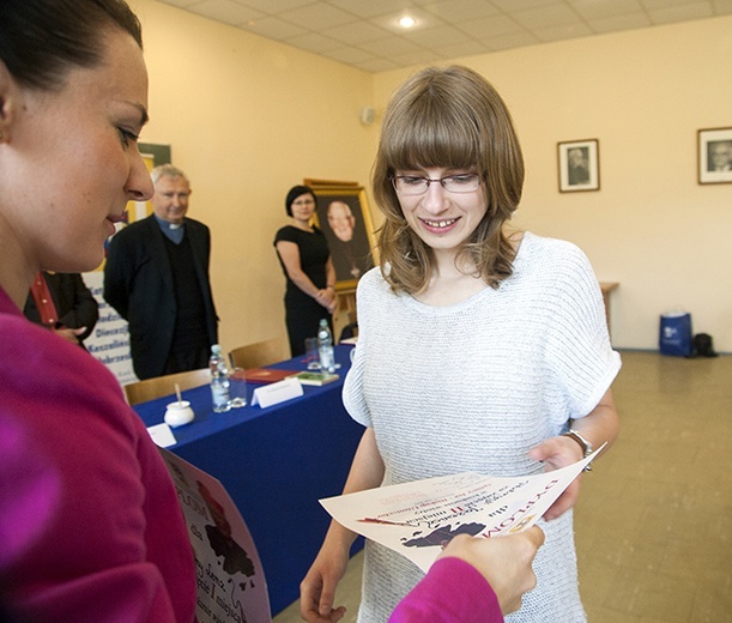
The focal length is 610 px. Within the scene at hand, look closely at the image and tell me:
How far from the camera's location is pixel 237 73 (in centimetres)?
530

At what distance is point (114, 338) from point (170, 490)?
162 inches

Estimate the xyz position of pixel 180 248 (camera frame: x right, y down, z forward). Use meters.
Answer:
(-1.07, -0.36, 3.53)

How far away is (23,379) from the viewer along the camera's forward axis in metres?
0.36

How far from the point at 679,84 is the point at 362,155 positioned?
3286mm

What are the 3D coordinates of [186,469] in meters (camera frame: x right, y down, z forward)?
(-0.19, 0.16, 0.64)

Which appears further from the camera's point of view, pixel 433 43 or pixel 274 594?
pixel 433 43

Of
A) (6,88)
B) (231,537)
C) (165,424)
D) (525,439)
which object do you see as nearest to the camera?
(6,88)

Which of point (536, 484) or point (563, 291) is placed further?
point (563, 291)

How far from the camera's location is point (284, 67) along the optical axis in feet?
19.1

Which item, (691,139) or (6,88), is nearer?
(6,88)

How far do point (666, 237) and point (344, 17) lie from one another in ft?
12.2

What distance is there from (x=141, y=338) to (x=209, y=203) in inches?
76.4

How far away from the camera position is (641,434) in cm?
405

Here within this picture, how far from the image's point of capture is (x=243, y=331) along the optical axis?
546 cm

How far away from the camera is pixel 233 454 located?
7.20 ft

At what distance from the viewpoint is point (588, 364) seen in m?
1.01

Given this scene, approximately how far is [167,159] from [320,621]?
4228 millimetres

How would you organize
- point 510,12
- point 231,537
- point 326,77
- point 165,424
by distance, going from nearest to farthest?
1. point 231,537
2. point 165,424
3. point 510,12
4. point 326,77

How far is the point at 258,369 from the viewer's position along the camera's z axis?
3.19 meters

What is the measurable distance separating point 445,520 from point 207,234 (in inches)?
128

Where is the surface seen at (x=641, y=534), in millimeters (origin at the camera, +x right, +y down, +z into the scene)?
(1283, 1040, 2844)

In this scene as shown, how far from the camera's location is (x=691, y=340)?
5996 mm
